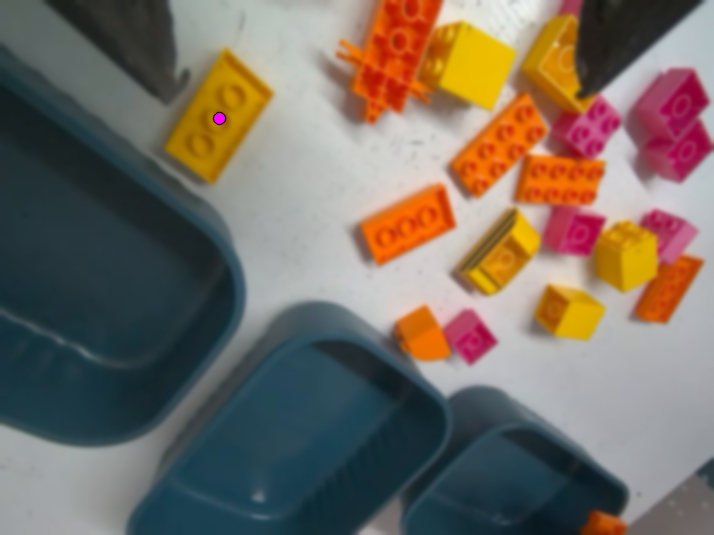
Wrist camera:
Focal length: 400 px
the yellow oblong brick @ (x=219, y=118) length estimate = 2.5 inches
